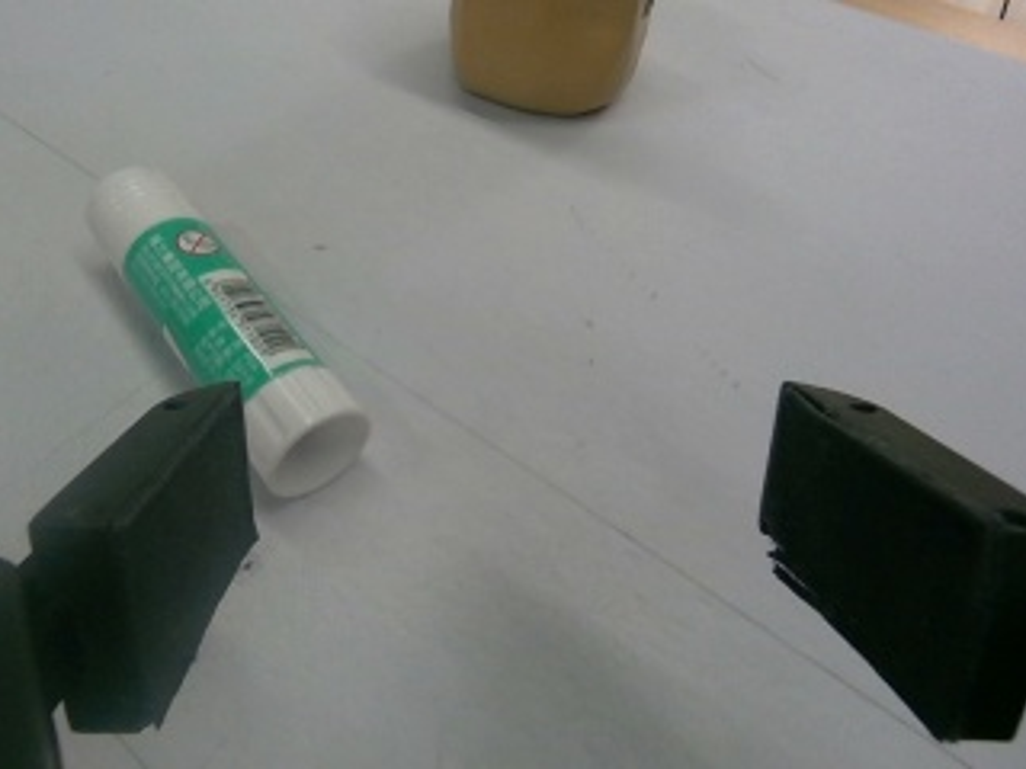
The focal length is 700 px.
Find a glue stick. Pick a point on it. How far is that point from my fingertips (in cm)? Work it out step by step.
Where the fingertips would meet: pixel (499, 437), depth ≈ 11.2 cm
Glue stick: pixel (235, 344), depth ≈ 14.6 cm
Forward = object depth - fingertip depth = 14.6 - 11.2 = 3.4 cm
Right of the fingertips ≈ -5.2 cm
Down from the fingertips ≈ -1.7 cm
Straight-line distance = √(forward² + right² + down²) = √(3.4² + (-5.2)² + (-1.7)²) = 6.4 cm
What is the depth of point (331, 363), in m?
0.18
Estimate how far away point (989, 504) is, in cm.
6.7
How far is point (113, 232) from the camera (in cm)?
16.9
